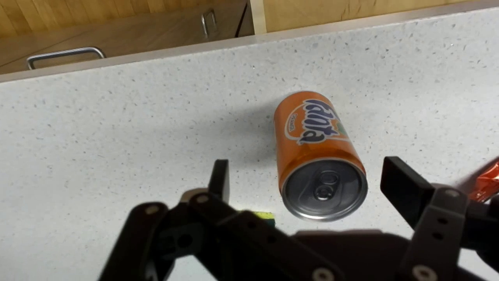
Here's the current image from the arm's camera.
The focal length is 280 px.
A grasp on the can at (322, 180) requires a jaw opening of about 5 cm.
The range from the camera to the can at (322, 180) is 18 cm.
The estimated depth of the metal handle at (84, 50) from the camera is 36 cm.
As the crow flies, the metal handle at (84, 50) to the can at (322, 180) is 34 cm.
